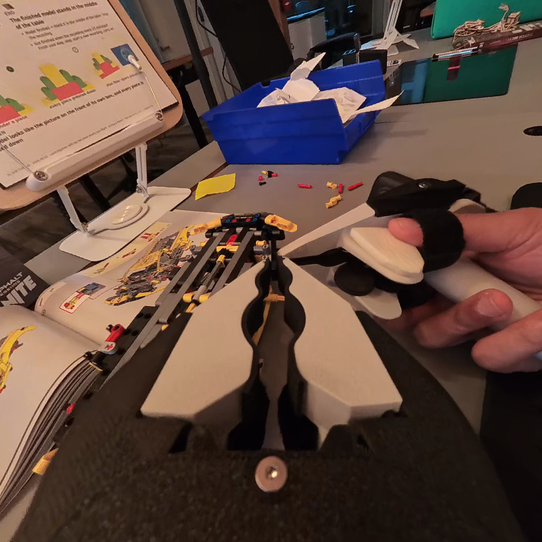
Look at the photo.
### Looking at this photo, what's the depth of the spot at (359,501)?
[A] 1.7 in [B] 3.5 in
A

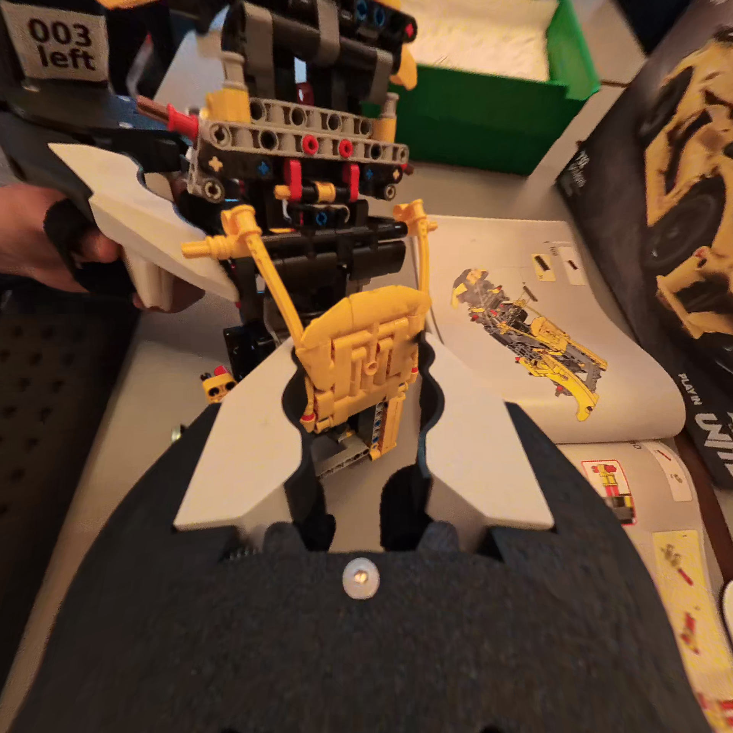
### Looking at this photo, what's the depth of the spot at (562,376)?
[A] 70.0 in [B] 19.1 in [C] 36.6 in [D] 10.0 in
D

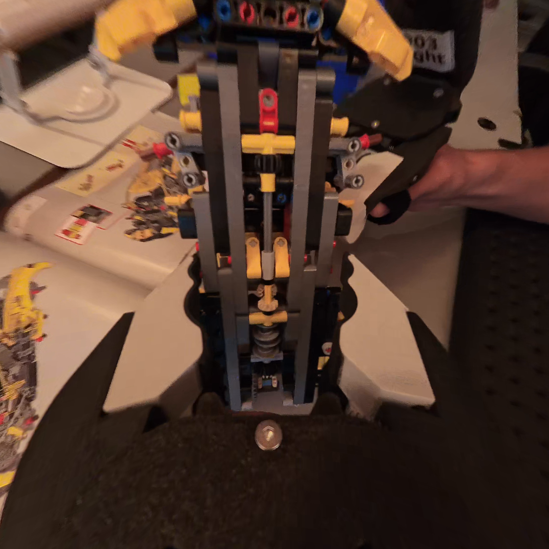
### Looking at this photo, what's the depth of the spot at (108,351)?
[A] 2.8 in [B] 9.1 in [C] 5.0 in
A

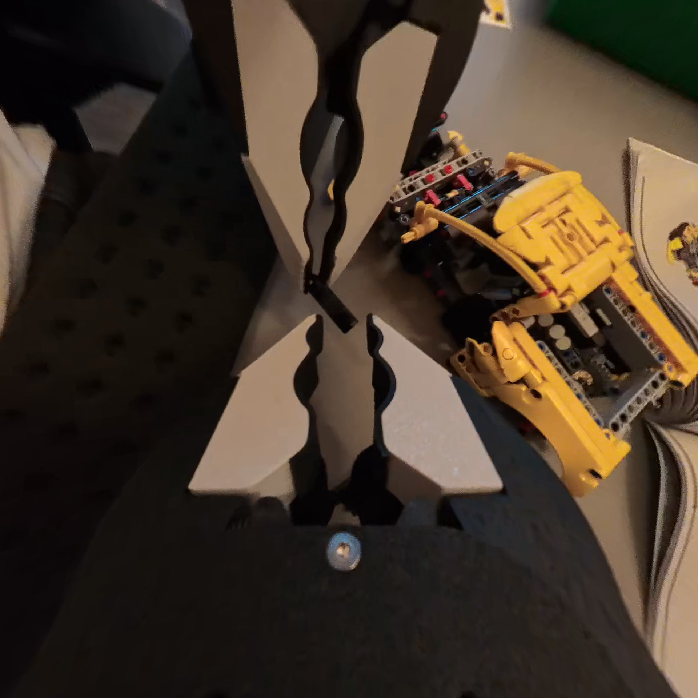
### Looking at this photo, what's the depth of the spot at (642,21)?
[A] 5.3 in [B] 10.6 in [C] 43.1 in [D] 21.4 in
B

